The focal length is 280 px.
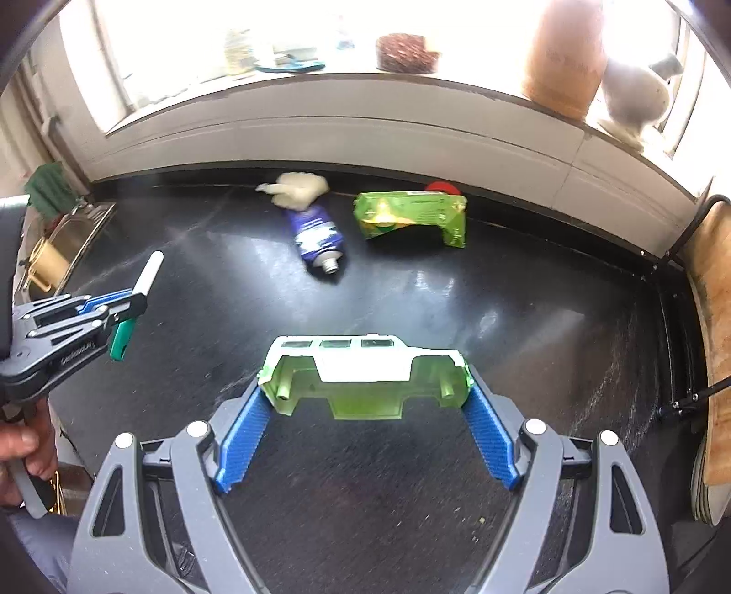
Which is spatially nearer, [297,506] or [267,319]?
[297,506]

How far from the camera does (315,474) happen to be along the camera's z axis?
0.206 m

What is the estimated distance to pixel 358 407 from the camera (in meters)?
0.104

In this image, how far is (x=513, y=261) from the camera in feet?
0.991

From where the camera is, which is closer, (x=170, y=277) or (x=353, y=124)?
(x=353, y=124)

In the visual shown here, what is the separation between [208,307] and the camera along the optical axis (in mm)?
294

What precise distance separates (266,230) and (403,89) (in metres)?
0.243

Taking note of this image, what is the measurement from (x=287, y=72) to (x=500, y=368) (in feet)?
1.334

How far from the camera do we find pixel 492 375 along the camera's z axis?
240 millimetres

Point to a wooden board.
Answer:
(713, 329)

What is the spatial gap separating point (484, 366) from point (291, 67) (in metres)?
0.402

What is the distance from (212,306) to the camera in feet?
0.962

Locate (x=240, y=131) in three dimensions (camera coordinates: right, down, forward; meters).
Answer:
(-0.185, -0.245, 0.328)

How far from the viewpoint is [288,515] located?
0.186 metres

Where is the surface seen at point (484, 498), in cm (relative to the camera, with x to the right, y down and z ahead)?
(10.3, 17.5, 18.4)

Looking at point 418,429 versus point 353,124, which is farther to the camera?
point 353,124

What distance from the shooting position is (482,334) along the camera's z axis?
0.856 feet

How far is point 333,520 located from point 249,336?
0.198 meters
